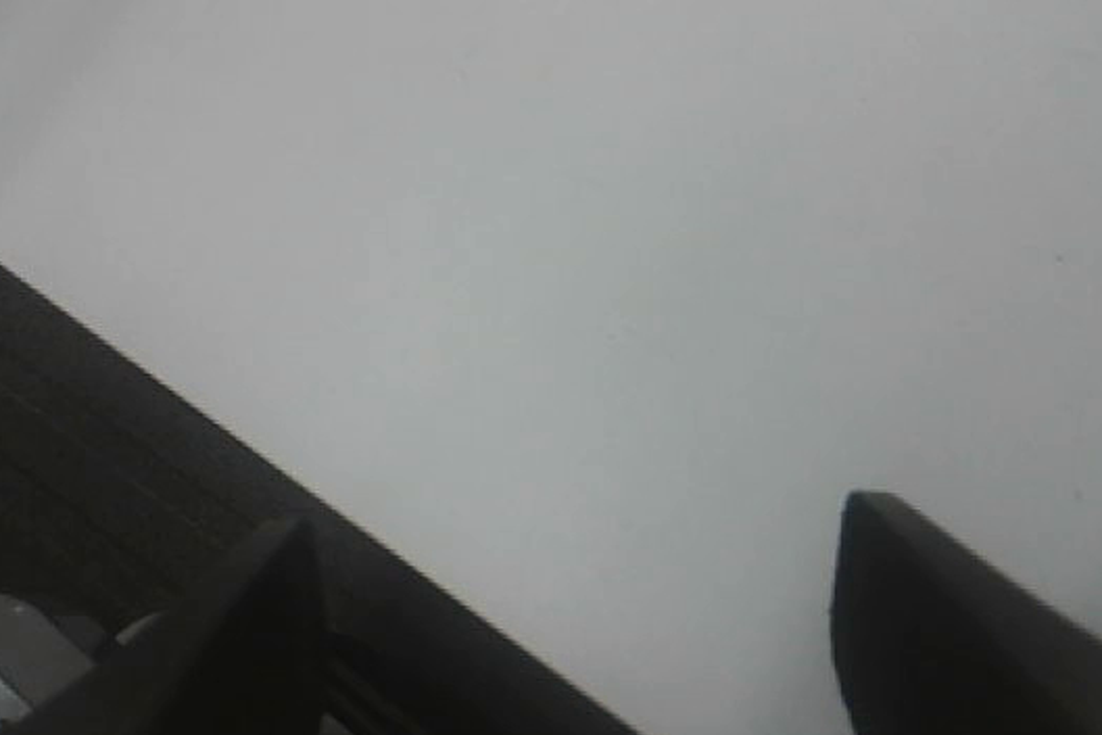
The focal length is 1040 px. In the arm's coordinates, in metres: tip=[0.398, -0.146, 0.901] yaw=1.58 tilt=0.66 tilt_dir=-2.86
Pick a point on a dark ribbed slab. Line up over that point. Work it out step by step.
Dark ribbed slab: at (97, 454)
Where the gripper would land: (664, 593)
Gap right in the image ~ -0.171 m
Gap up in the image ~ 0.042 m
Image right, in the arm's axes = (cos(yaw), sin(yaw)) = (cos(1.58), sin(1.58)) = (-0.009, 1.000)
Image up, in the arm's axes = (-sin(yaw), cos(yaw)) = (-1.000, -0.009)
Move = gap right * image right + gap up * image up = -0.171 * (-0.009, 1.000) + 0.042 * (-1.000, -0.009) = (-0.040, -0.171) m
Target = tip + move = (0.398, -0.146) + (-0.040, -0.171) = (0.358, -0.317) m
Length of the move = sqrt((-0.040)**2 + (-0.171)**2) = 0.176 m
Lined up before the move (within 0.02 m)? 0.176 >= 0.02, so no
